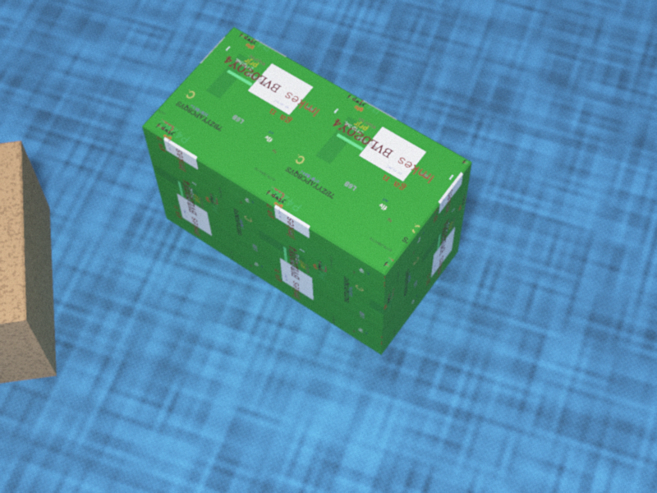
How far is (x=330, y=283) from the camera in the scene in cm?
51.2

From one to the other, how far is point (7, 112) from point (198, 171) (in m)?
0.146

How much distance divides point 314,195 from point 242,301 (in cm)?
8.5

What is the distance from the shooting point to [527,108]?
0.600m

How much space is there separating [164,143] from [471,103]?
169 mm

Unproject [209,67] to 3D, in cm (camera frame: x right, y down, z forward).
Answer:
(-5.0, -7.4, 51.9)

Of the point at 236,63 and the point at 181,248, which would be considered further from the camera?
the point at 181,248

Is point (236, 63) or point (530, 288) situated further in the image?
point (530, 288)

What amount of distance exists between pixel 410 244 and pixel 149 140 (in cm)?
11.9

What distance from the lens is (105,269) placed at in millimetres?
563

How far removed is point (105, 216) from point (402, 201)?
15.9cm

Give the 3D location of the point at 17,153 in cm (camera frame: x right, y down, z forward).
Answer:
(-13.1, -3.9, 52.4)

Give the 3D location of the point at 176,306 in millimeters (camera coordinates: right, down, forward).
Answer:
(-68, 27, 553)

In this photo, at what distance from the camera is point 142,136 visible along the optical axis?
59.6 cm

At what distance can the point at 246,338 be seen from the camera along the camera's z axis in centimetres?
54.5

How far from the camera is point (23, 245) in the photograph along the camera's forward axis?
1.652 feet

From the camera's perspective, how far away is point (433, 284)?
555mm

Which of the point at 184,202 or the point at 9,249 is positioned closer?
the point at 9,249

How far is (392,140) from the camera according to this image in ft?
1.642

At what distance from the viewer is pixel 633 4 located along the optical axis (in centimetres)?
62.9

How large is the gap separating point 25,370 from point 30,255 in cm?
5.1
